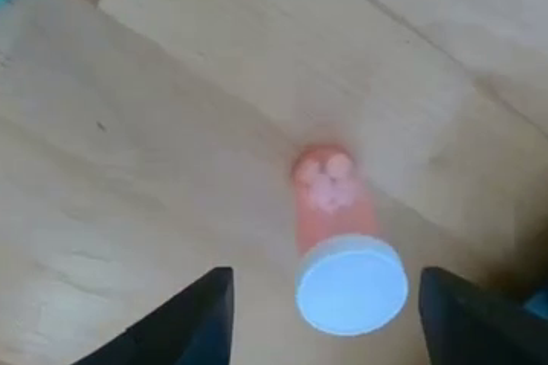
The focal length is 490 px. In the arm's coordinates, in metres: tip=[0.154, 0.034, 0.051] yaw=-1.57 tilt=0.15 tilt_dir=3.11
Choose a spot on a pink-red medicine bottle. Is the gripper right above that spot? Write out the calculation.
Pink-red medicine bottle: pixel (328, 219)
Going straight down, the gripper lands at: (334, 272)
Error right in the image: about -0.001 m
Error up in the image: about 0.002 m
Image right, in the arm's axes = (cos(yaw), sin(yaw)) = (cos(-1.57), sin(-1.57)) = (0.001, -1.000)
Image up, in the arm's axes = (-sin(yaw), cos(yaw)) = (1.000, 0.001)
Move = error right * image right + error up * image up = -0.001 * (0.001, -1.000) + 0.002 * (1.000, 0.001) = (0.002, 0.001) m
New position = tip + move = (0.154, 0.034) + (0.002, 0.001) = (0.156, 0.035) m
Distance to move = sqrt(0.002^2 + 0.001^2) = 0.002 m
Lined up (within 0.02 m)? 0.002 < 0.02, so yes
